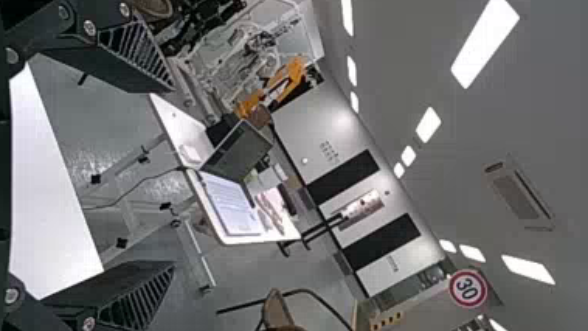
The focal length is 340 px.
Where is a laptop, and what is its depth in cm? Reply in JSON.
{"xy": [244, 148], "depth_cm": 125.5}
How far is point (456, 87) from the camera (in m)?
3.74
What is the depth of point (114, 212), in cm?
178.7
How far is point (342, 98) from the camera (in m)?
8.67
